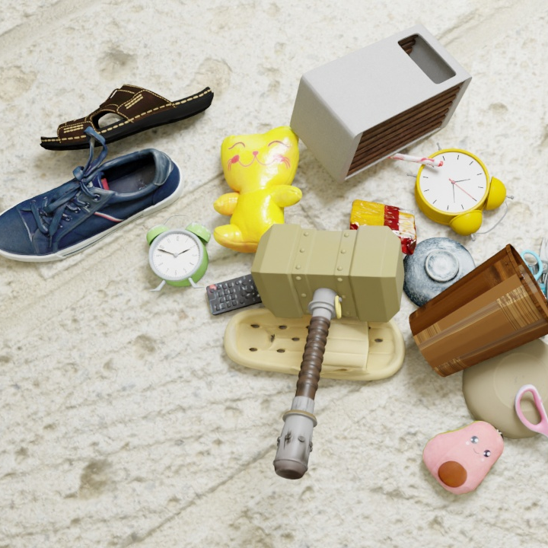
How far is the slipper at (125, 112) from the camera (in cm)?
105.4
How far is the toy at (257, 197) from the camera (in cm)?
103.2
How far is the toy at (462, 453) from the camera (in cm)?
95.6
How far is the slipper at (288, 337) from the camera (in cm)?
98.4
